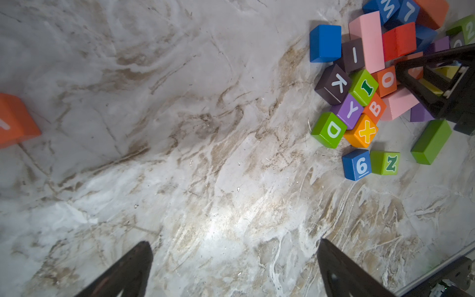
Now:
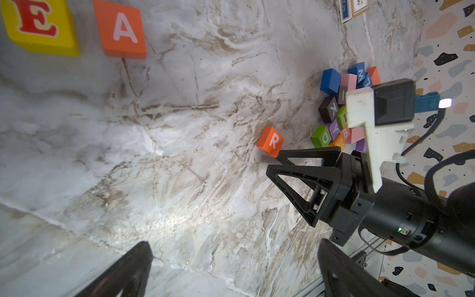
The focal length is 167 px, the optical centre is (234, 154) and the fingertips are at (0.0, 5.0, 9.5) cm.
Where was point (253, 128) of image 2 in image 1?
[208, 155]
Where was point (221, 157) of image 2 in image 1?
[173, 203]
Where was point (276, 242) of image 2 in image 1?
[289, 276]
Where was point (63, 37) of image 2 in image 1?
out of view
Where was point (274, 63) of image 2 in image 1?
[215, 62]
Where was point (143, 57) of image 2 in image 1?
[38, 133]
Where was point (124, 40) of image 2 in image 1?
out of view
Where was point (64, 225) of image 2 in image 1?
out of view
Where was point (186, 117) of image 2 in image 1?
[112, 175]
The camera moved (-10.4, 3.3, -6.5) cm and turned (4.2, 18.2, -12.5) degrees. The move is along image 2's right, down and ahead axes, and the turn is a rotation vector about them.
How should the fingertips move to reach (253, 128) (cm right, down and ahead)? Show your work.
Match in image 1: (208, 155)
Lens distortion: small
With the camera's turn undone = (208, 155) rotated by (-4.2, -18.2, 12.5) degrees = (148, 156)
Parallax in x = 148 - 253 = -105 px
Pixels from centre = 148 - 234 = -86 px
Depth = (focal length * move right - pixels from centre * move ahead) / parallax = (167 * (-10.4) - (-86) * (-6.5)) / (-105) = (-1736.8 - 559) / (-105) = -2295.8 / (-105) = 21.9 cm
Right of the camera ~ 2.4 cm
Down from the camera ~ -3.2 cm
Offset = (right, down, depth) - fingertips = (2.4, -3.2, 21.9) - (0.0, 5.0, 9.5) = (2.4, -8.2, 12.4) cm
If I closed now, would that point be between the fingertips? no
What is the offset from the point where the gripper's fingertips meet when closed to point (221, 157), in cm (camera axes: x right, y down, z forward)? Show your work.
Match in image 1: (173, 203)
Lens distortion: small
With the camera's turn undone = (173, 203) rotated by (-4.2, -18.2, 12.5) degrees = (86, 204)
Parallax in x = 86 - 221 = -135 px
Pixels from centre = 86 - 234 = -148 px
Depth = (focal length * move right - pixels from centre * move ahead) / parallax = (167 * (-10.4) - (-148) * (-6.5)) / (-135) = (-1736.8 - 962) / (-135) = -2698.8 / (-135) = 20.0 cm
Right of the camera = (x - centre x) * depth / focal length = (221 - 234) * 20.0 / 167 = -1.6 cm
Down from the camera = (y - centre y) * depth / focal length = (157 - 154) * 20.0 / 167 = 0.4 cm
Offset = (right, down, depth) - fingertips = (-1.6, 0.4, 20.0) - (0.0, 5.0, 9.5) = (-1.6, -4.6, 10.5) cm
If I closed now, would that point be between the fingertips? no
